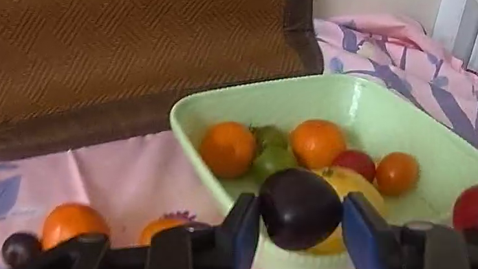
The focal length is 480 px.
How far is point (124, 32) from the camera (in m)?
0.422
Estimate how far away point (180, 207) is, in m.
0.301
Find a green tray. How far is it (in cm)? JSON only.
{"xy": [376, 118], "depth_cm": 38.3}
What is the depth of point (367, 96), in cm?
38.9
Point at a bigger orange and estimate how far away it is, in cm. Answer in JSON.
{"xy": [315, 142], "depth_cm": 34.3}
